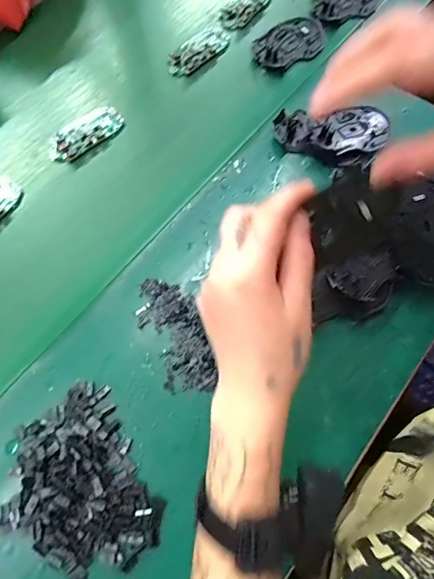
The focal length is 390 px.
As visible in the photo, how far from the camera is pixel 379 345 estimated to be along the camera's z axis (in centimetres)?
39.6

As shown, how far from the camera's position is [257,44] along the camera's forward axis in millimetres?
543

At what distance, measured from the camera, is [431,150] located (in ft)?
0.683

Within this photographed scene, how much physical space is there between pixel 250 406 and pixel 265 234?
105mm

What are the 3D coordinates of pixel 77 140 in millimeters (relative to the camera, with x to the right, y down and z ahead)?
(-171, -183, 479)

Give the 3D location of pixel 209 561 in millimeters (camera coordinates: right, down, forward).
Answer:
(-5, 168, 240)

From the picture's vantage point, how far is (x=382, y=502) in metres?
0.339

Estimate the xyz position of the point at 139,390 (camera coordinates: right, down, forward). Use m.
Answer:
(-0.075, 0.098, 0.377)

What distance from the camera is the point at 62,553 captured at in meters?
0.326

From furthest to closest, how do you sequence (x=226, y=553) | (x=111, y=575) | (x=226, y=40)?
(x=226, y=40) > (x=111, y=575) > (x=226, y=553)

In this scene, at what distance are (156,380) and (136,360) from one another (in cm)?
2.9

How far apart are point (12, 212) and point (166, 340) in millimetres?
245

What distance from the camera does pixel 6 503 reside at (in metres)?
0.340

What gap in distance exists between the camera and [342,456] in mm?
361

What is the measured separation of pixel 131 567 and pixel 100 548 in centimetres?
3.0

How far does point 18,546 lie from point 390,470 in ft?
1.083

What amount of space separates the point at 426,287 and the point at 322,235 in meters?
0.118

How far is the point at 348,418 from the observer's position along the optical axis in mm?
373

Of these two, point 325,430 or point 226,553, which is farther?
point 325,430

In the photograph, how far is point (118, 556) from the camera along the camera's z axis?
0.328m

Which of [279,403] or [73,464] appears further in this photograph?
[73,464]

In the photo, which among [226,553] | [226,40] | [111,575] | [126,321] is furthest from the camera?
[226,40]

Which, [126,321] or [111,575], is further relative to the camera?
[126,321]
